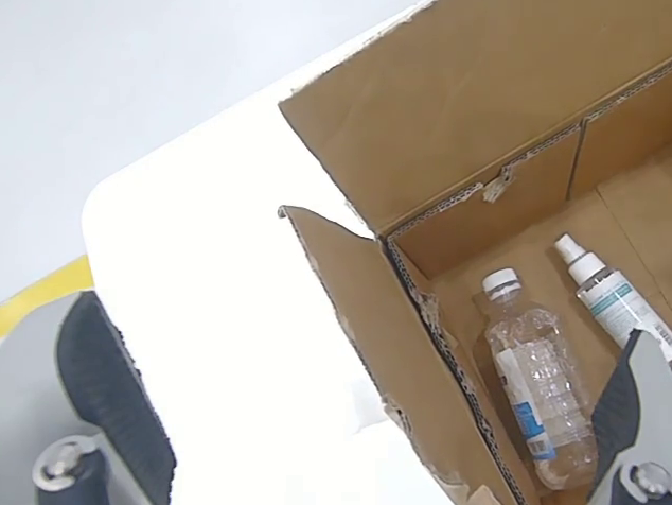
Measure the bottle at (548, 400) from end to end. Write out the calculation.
Physical size: about 18.4 cm
Opposite edges: (499, 271), (581, 485)
Size in pixels = sqrt((581 - 499)^2 + (485 - 271)^2) = 229 px
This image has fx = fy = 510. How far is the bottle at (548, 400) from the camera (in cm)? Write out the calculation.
Distance = focal length * physical size / size in pixels = 510 * 18.4 / 229 = 41.0 cm
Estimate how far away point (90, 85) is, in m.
1.46
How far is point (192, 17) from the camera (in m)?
1.39
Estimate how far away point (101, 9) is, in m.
1.49
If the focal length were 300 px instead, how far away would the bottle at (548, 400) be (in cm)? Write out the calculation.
Distance = focal length * physical size / size in pixels = 300 * 18.4 / 229 = 24.1 cm
